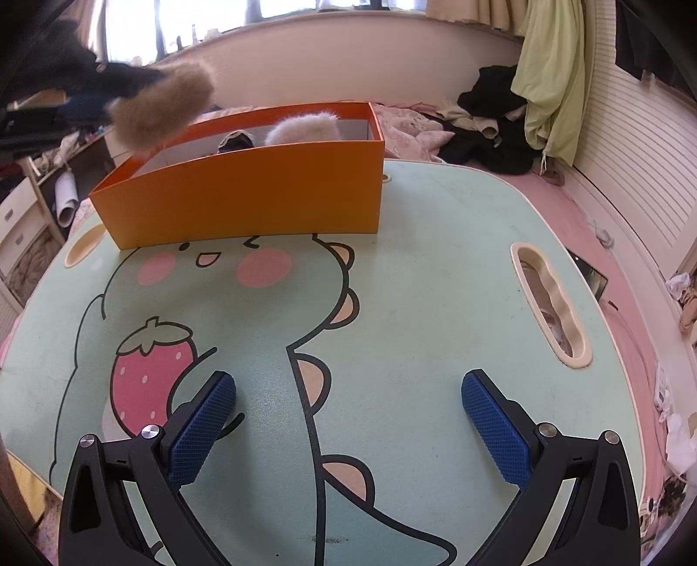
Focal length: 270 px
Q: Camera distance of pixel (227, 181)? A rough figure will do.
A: 15 centimeters from the camera.
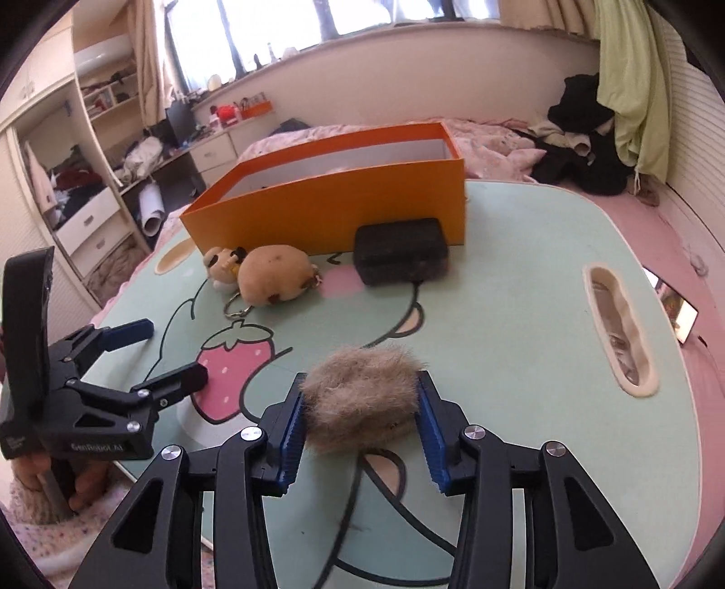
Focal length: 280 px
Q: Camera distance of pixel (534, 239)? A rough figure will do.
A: 19 centimeters from the camera.
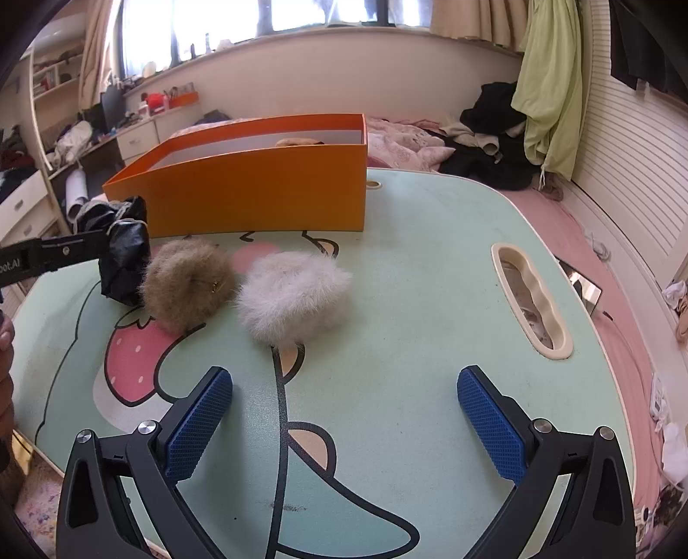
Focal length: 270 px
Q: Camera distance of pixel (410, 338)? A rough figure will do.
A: 13 centimeters from the camera.
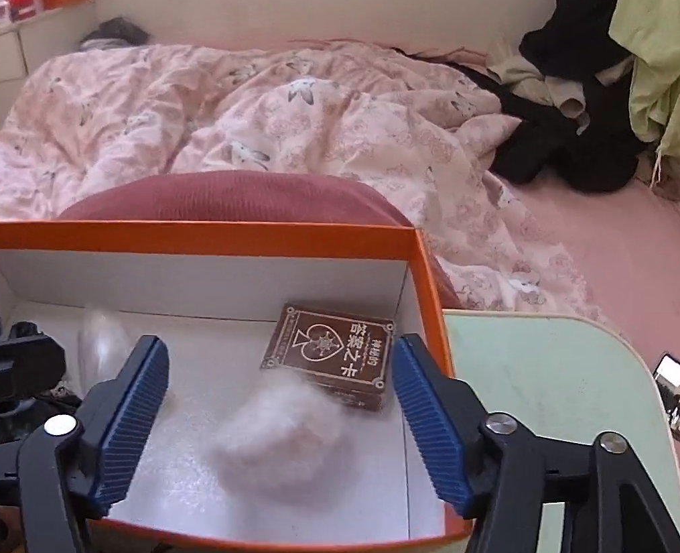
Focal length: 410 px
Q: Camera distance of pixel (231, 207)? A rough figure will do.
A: 27 centimeters from the camera.
